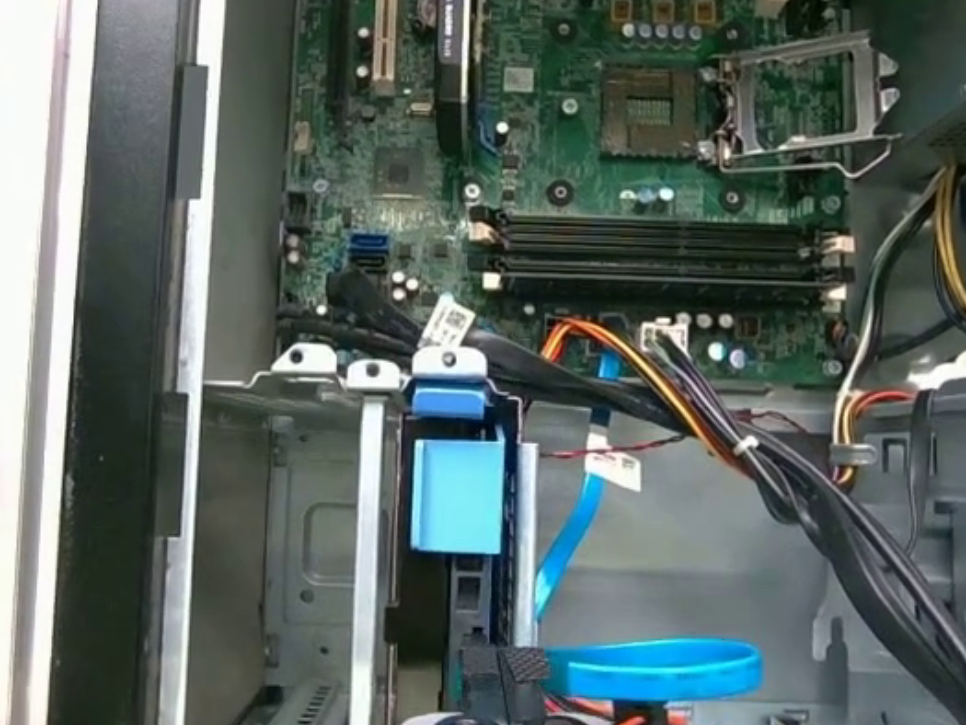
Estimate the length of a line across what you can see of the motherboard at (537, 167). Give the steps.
True size ≈ 23.0 cm
Edges: (287, 167), (832, 167)
Apparent size = 832 - 287 = 545 px
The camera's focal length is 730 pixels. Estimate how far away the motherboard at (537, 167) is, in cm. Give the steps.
Distance = focal length · true size / apparent size = 730 · 23.0 / 545 = 30.8 cm
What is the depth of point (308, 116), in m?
0.321
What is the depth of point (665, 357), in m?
0.276
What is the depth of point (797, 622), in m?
0.321
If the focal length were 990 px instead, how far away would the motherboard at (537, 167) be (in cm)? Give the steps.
Distance = focal length · true size / apparent size = 990 · 23.0 / 545 = 41.8 cm
